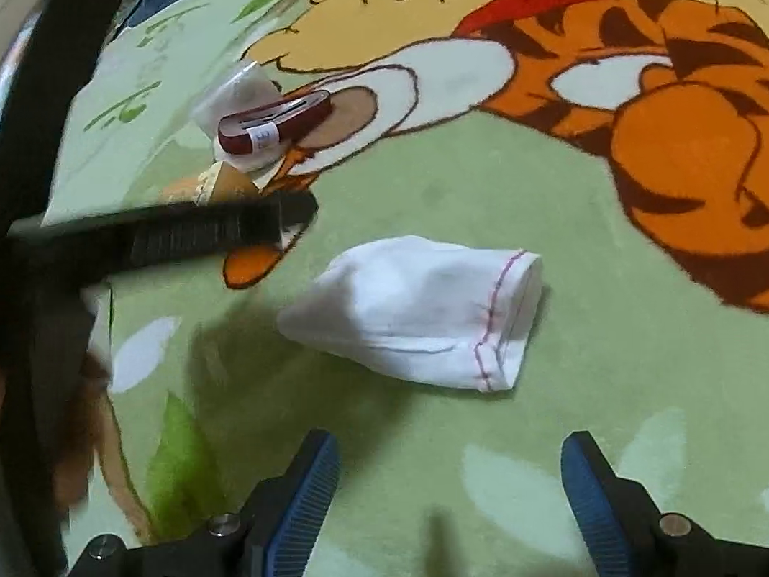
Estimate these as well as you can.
In image terms, the vertical direction the orange box near (205, 185) must move to reach the white cloth pouch near (427, 311) is down.
The side of the image the orange box near (205, 185) must move toward to reach the white cloth pouch near (427, 311) is the right.
